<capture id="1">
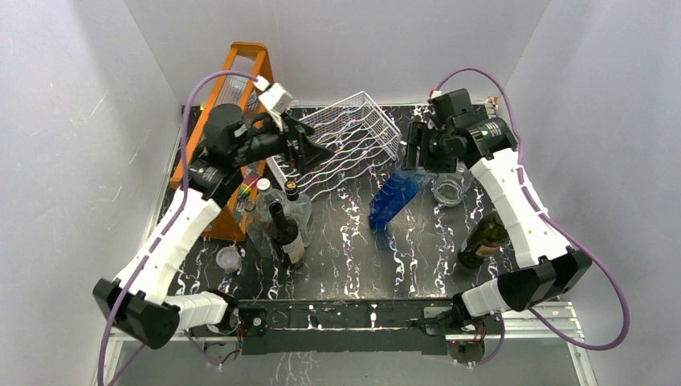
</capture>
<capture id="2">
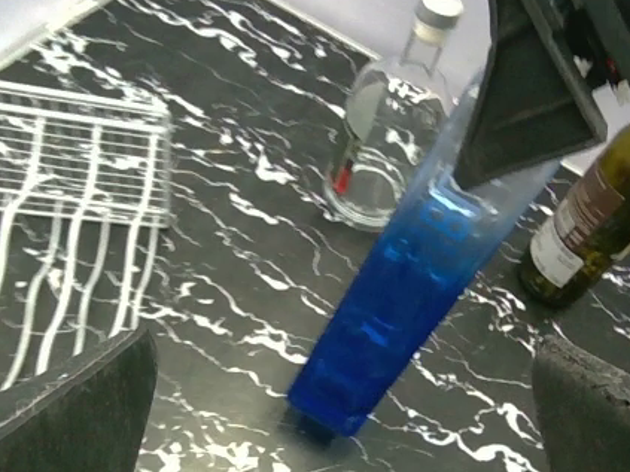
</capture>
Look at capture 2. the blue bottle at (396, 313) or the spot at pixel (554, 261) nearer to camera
blue bottle at (396, 313)
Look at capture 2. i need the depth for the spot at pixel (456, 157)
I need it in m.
0.332
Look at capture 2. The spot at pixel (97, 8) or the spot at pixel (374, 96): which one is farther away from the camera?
spot at pixel (97, 8)
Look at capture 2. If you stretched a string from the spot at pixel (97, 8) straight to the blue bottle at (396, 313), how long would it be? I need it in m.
0.565
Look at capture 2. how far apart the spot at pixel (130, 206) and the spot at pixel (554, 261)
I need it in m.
0.392
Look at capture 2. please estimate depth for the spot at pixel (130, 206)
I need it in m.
0.594
